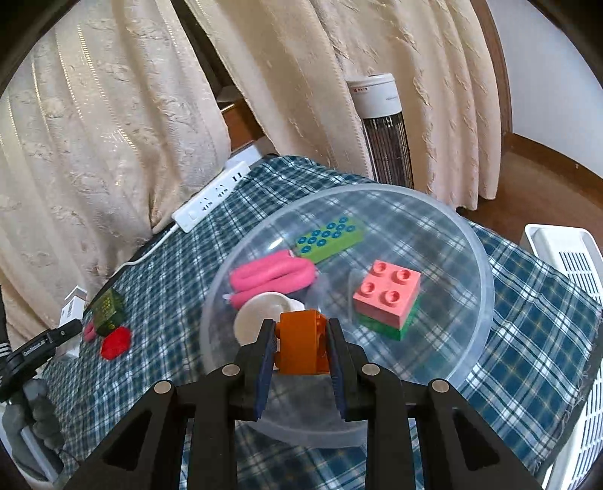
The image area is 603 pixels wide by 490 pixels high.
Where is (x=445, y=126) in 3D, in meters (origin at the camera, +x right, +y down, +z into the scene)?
(0.571, -0.556, 0.679)

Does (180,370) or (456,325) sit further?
(180,370)

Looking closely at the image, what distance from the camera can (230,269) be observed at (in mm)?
219

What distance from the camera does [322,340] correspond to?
0.367 ft

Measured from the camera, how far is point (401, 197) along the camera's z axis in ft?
0.650

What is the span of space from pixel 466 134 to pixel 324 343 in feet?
3.718

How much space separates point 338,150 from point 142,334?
1.694ft

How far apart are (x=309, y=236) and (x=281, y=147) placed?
370mm

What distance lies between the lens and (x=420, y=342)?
136mm

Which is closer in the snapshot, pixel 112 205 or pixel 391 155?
pixel 112 205

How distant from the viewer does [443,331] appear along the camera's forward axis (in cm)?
13.3

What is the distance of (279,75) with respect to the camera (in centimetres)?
37.5

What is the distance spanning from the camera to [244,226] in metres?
0.326

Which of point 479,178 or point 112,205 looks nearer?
point 112,205

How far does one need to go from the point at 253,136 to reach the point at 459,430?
606mm

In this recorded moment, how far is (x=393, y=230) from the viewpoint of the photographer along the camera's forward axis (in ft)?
0.689

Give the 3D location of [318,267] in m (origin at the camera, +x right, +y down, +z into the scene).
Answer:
(0.014, 0.002, 0.216)
